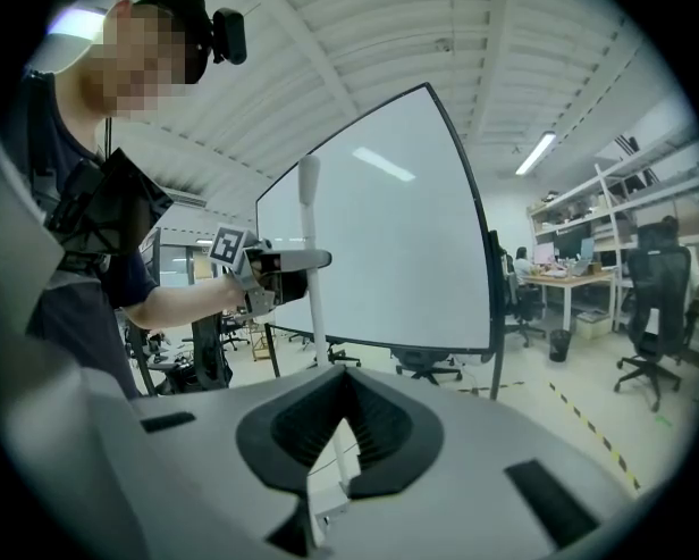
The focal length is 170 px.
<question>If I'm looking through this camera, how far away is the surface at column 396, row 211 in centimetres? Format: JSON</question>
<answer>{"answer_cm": 51.1}</answer>
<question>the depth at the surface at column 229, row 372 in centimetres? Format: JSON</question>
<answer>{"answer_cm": 114.8}</answer>
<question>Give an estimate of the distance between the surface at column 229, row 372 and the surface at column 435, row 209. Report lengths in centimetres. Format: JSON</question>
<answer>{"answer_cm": 172.1}</answer>
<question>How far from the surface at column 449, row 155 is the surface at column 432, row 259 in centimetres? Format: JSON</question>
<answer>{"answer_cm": 31.5}</answer>
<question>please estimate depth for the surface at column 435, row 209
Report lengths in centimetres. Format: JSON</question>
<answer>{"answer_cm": 44.1}</answer>
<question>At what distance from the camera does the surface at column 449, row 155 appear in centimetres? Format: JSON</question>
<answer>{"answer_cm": 38.8}</answer>
